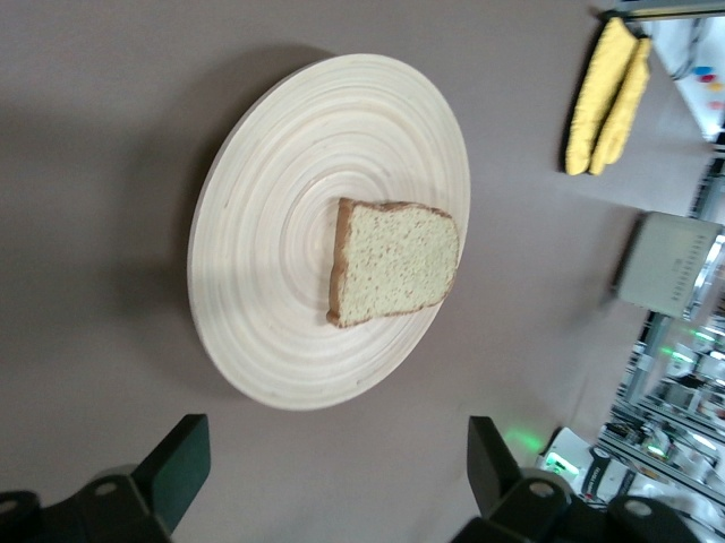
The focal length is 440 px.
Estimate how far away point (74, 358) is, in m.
0.278
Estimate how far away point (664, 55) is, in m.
0.899
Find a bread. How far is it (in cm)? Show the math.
Location: (397, 249)
Endpoints: (390, 314), (400, 203)
Apparent span = √((400 - 390)² + (314 - 203)²) = 111 px
Physical span ≈ 10.9 cm
Depth = focal length × physical span / apparent span = 440 × 10.9 / 111 = 43.2 cm
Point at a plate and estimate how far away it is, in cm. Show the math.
Location: (356, 127)
Endpoints: (261, 402), (394, 60)
Apparent span = √((394 - 261)² + (402 - 60)²) = 367 px
Physical span ≈ 28.4 cm
Depth = focal length × physical span / apparent span = 440 × 28.4 / 367 = 34.0 cm
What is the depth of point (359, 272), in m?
0.398
